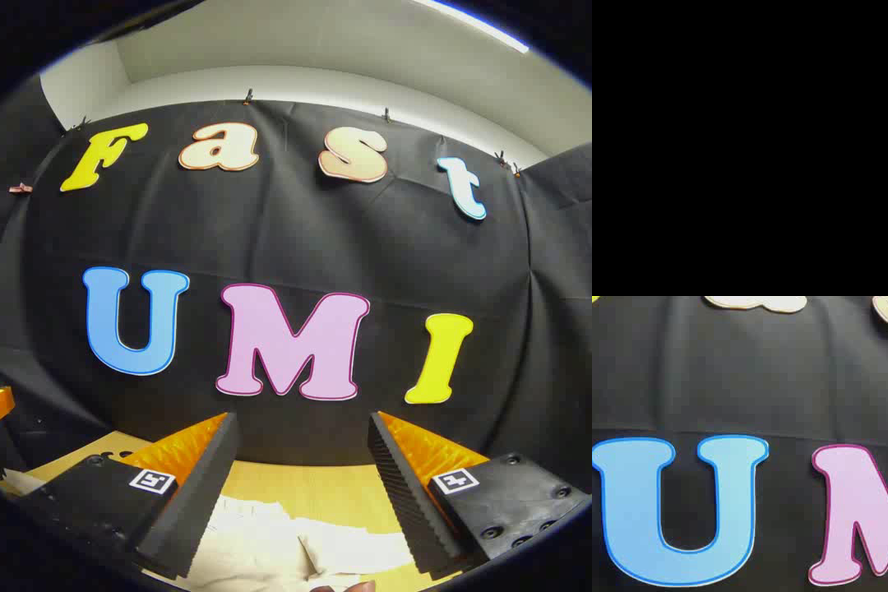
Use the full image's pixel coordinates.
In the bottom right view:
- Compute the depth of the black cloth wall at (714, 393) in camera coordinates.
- 62.8 centimetres
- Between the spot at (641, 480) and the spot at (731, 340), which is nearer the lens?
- the spot at (641, 480)
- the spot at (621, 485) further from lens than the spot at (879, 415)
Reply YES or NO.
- NO
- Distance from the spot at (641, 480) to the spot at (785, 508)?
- 27.1 centimetres
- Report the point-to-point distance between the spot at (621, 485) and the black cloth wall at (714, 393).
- 26.5 centimetres
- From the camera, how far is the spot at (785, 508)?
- 59.3 centimetres
